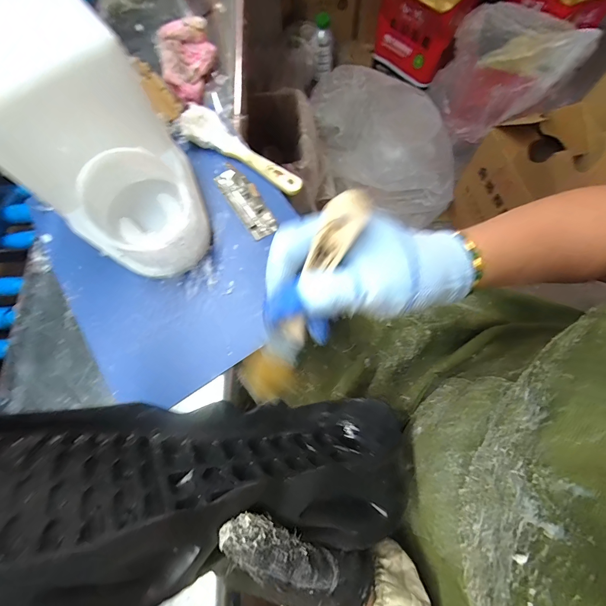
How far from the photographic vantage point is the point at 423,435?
0.308 m

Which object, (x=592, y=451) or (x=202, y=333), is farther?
(x=202, y=333)

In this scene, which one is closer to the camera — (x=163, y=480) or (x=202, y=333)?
(x=163, y=480)

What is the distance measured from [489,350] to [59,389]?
0.451 meters

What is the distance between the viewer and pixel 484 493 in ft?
0.694

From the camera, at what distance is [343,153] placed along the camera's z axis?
1126 mm

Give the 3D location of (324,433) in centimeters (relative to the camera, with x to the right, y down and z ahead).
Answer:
(1.8, 11.1, 28.0)

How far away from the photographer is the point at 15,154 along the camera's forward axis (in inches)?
10.16

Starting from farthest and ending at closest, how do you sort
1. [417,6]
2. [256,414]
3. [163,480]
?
[417,6], [256,414], [163,480]

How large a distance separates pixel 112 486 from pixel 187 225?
21.7 centimetres

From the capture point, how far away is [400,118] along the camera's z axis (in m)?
1.033

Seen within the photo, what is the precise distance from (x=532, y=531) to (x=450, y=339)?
27.2 centimetres

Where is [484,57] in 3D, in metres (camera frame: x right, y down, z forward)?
(0.543, -0.733, 0.984)

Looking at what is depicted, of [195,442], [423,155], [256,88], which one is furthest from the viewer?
[256,88]

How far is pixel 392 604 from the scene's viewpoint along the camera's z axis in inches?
8.54

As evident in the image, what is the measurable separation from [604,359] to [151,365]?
0.347m

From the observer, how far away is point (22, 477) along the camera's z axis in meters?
0.164

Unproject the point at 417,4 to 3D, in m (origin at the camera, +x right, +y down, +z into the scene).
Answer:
(0.394, -1.029, 1.133)

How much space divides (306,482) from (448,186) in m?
1.018

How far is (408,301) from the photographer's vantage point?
0.197 metres

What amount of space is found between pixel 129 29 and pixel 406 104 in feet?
2.664

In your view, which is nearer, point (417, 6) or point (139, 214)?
point (139, 214)

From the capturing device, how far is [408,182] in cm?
99.5
